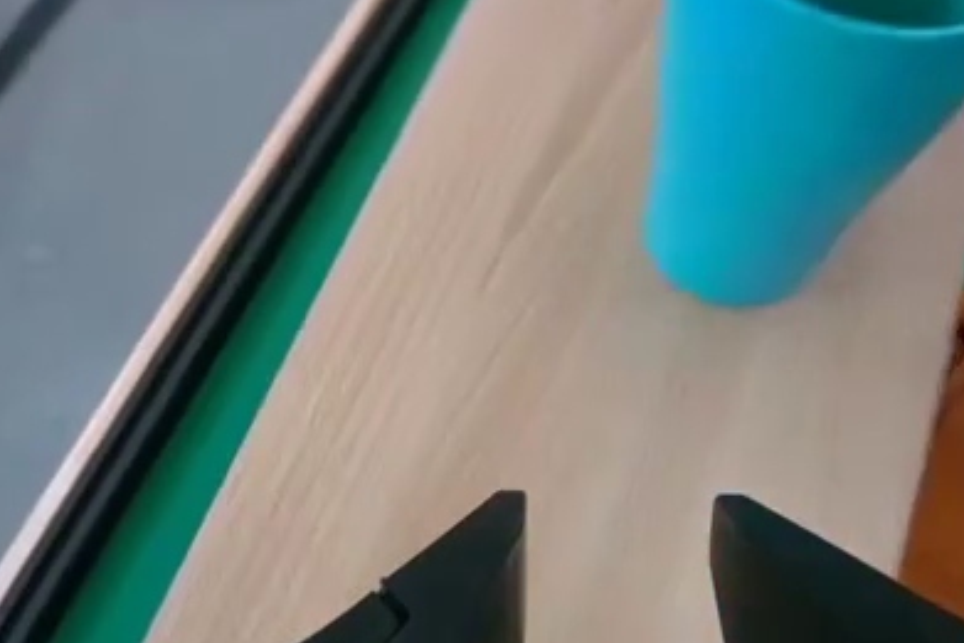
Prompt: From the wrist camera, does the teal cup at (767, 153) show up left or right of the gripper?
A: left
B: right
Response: B

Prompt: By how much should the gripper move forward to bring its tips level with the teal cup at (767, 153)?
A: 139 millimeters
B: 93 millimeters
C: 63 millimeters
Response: B

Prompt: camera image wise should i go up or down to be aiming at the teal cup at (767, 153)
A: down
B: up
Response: B

